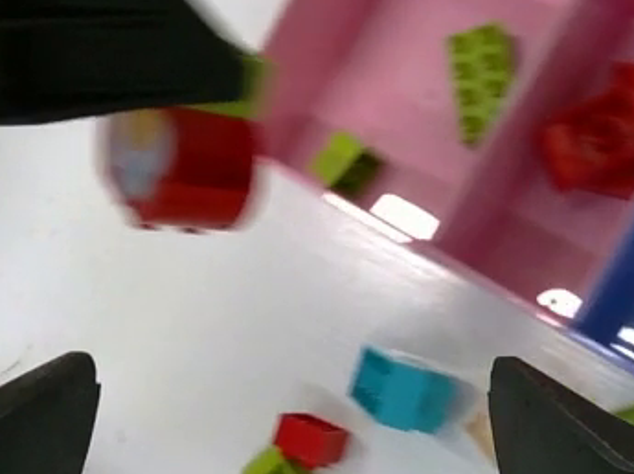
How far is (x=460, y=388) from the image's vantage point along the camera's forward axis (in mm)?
389

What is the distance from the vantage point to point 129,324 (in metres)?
0.510

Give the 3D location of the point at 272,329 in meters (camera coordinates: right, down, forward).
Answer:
(-0.028, 0.059, 0.453)

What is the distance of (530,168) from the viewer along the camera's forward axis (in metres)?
0.384

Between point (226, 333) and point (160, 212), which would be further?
point (226, 333)

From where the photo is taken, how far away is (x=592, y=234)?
373 millimetres

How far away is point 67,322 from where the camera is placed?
0.538 metres

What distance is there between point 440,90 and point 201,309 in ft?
0.684

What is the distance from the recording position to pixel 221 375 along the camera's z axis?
0.464 meters

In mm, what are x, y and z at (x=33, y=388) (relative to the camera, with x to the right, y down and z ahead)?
(-47, 25, 118)

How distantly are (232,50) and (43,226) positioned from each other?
1.353ft

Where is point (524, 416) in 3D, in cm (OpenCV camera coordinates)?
(3.5, 3.0, 12.1)

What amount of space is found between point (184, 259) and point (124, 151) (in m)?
0.270

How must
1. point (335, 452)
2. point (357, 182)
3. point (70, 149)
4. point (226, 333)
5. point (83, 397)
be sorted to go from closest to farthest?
1. point (83, 397)
2. point (335, 452)
3. point (357, 182)
4. point (226, 333)
5. point (70, 149)

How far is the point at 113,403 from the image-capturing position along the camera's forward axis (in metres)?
0.501

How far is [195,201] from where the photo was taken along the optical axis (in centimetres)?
22.6

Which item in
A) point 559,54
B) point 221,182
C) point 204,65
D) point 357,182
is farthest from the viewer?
point 357,182

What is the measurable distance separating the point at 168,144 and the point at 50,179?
402mm

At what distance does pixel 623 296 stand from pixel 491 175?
86mm

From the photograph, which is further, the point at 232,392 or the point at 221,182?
the point at 232,392

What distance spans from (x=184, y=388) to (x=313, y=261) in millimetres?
123

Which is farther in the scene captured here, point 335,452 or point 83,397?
point 335,452

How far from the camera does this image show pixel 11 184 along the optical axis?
1.974ft
